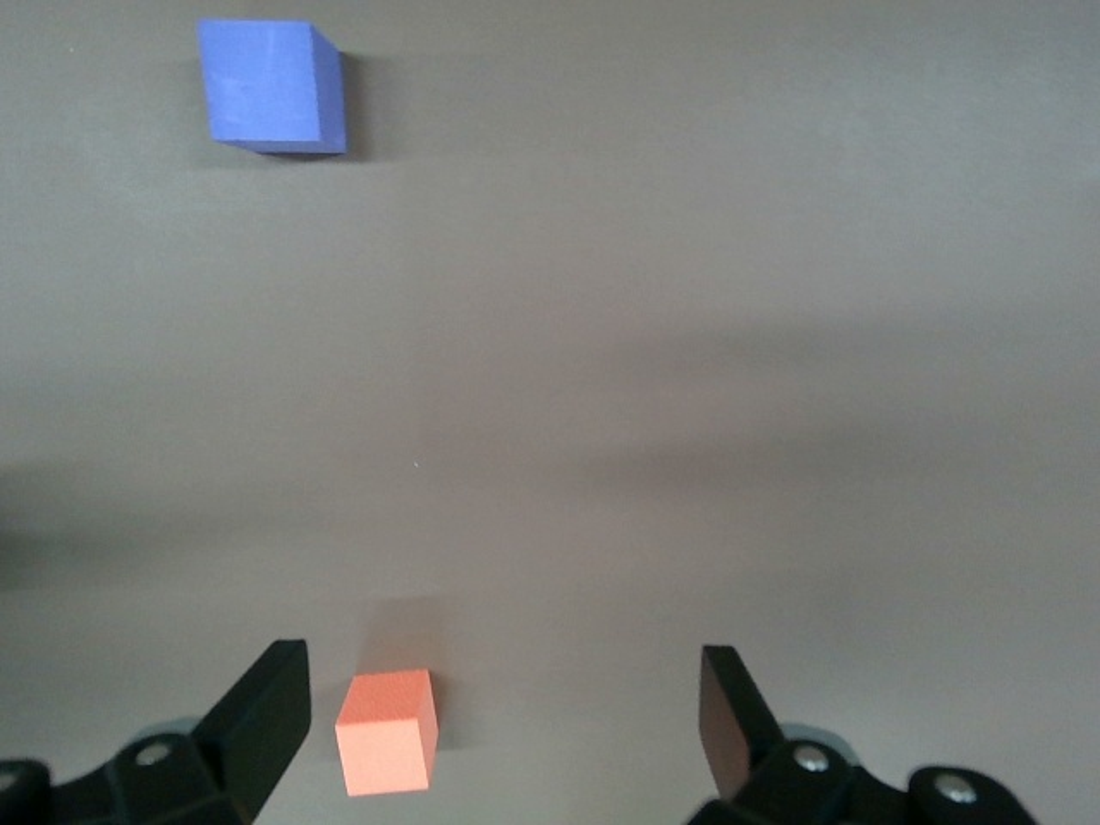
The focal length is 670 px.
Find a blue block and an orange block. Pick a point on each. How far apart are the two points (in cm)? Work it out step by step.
Blue block: pixel (272, 81), depth ~ 36.0 cm
Orange block: pixel (387, 729), depth ~ 48.1 cm
Difference in the image plane ~ 41.2 cm
Depth difference = 48.1 - 36.0 = 12.1 cm
Total distance = sqrt(difference in the image plane**2 + depth difference**2) = sqrt(41.2**2 + 12.1**2) = 42.9 cm
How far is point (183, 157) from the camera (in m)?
0.42
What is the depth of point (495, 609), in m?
0.52
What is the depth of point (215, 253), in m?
0.44
